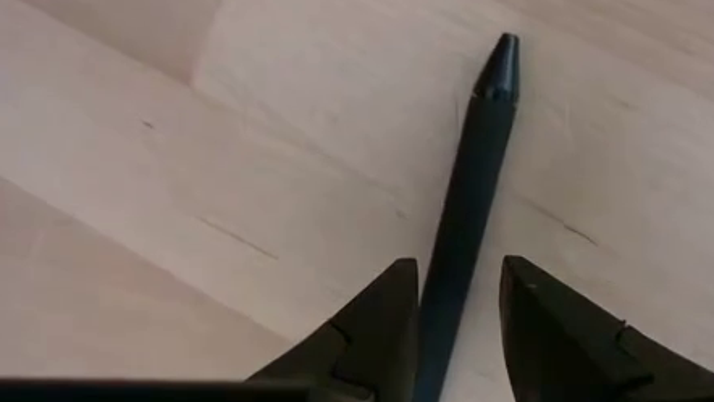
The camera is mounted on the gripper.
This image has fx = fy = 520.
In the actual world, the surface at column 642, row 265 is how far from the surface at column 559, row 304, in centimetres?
4.5 cm

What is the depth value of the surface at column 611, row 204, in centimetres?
10.9 cm

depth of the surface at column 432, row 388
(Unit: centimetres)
12.6 cm

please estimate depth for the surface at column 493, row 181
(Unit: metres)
0.115 m

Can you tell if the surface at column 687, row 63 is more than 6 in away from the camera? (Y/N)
N

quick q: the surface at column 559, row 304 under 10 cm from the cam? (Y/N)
Y

